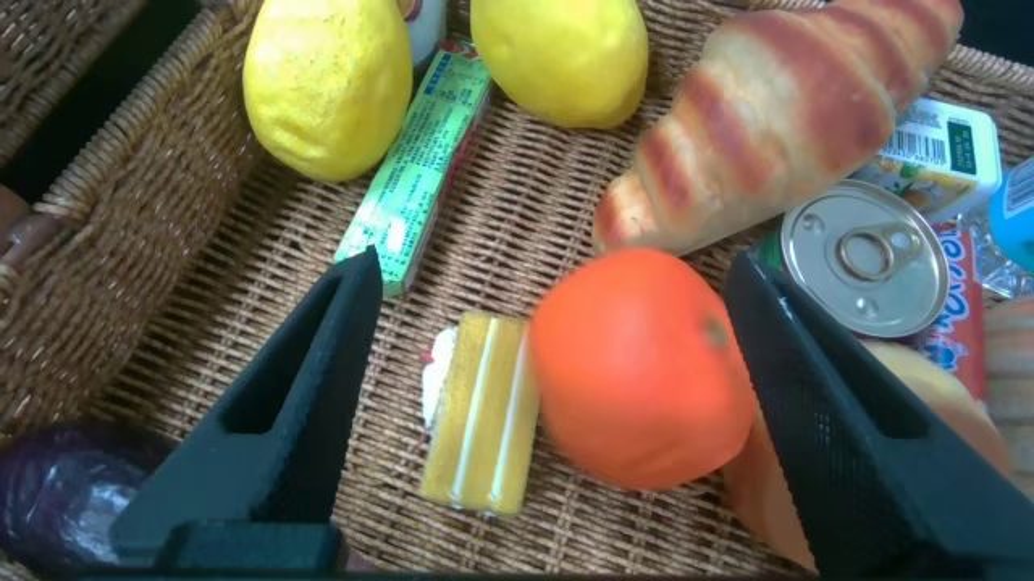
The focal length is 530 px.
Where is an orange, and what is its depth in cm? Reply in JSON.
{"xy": [648, 401], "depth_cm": 14.1}
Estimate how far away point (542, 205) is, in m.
0.239
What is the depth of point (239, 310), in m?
0.212
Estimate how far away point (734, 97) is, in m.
0.177
